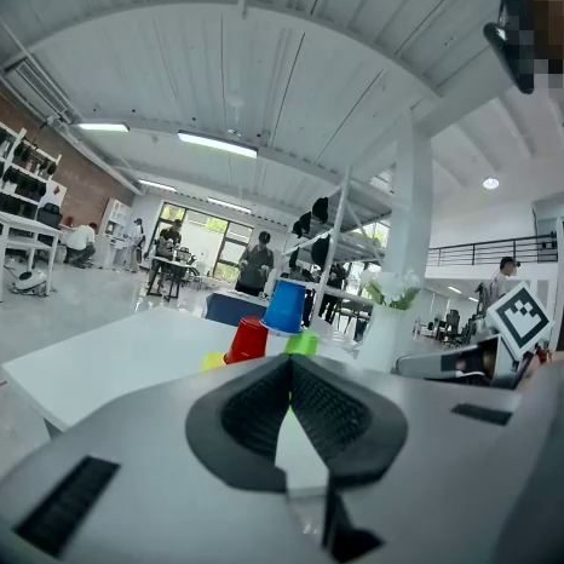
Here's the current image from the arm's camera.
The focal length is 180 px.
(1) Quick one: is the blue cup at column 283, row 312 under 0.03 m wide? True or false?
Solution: False
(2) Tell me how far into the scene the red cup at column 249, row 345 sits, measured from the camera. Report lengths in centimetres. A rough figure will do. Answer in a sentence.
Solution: The distance between the lens and the red cup at column 249, row 345 is 27 cm.
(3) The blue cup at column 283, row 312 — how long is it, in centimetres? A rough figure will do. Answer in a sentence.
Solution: At full length, the blue cup at column 283, row 312 measures close to 8 cm.
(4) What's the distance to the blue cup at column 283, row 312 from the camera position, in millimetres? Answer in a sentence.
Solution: Seen from the camera, the blue cup at column 283, row 312 lies at a depth of 269 mm.
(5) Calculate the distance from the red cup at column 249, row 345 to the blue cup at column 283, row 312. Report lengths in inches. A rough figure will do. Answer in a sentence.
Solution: The real-world distance between the red cup at column 249, row 345 and the blue cup at column 283, row 312 is approximately 3 in.
